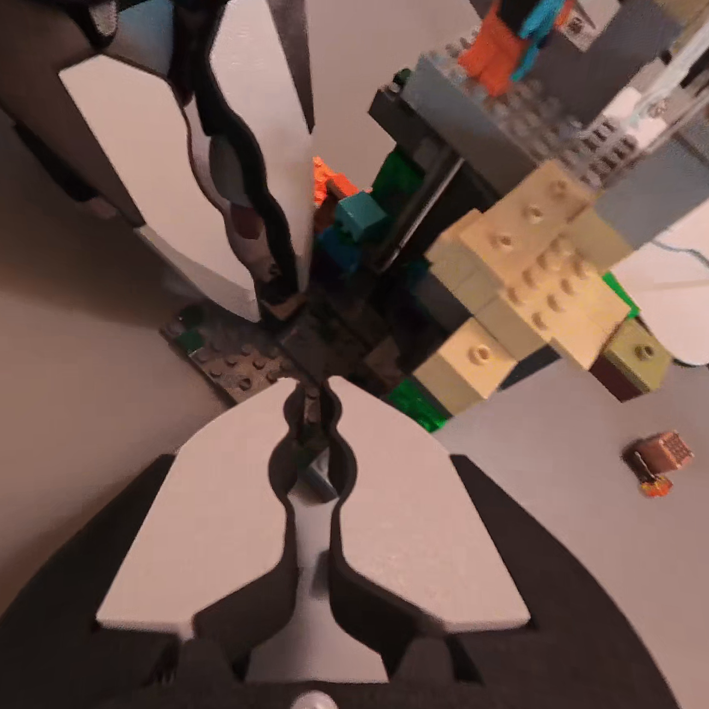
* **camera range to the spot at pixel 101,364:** 160 millimeters.
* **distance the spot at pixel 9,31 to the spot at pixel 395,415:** 133 millimeters.
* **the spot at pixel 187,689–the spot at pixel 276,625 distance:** 24 millimeters.
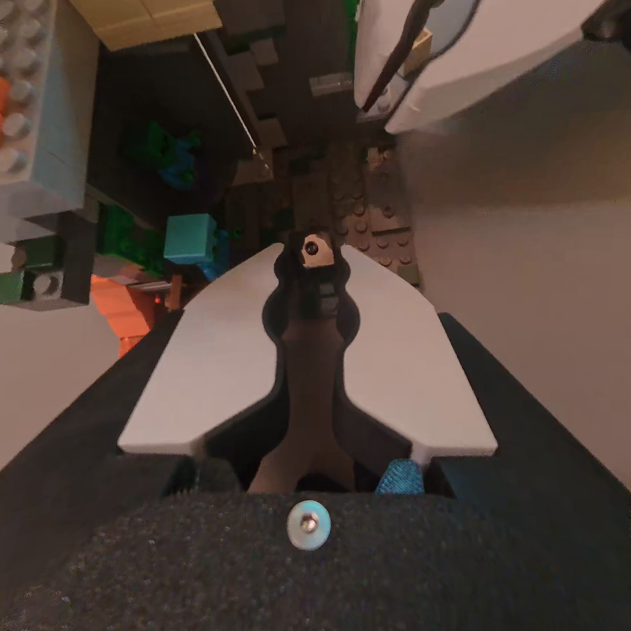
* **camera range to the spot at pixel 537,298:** 140 millimeters.
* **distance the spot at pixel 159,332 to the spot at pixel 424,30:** 171 millimeters.
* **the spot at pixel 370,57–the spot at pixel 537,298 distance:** 107 millimeters.
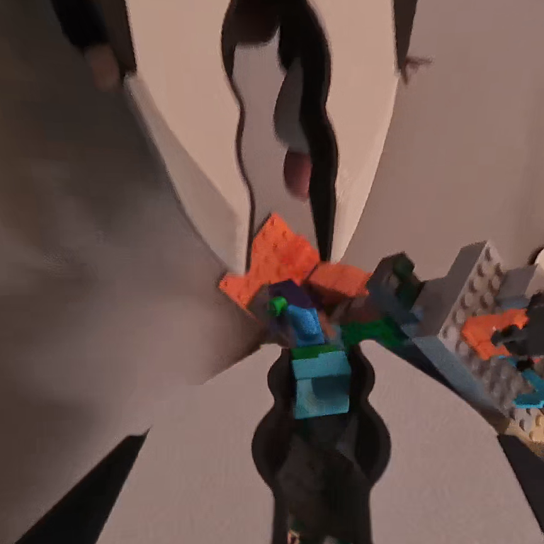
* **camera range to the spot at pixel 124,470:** 84 millimeters.
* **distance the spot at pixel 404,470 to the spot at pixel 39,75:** 207 millimeters.
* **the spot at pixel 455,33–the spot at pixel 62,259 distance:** 287 millimeters.
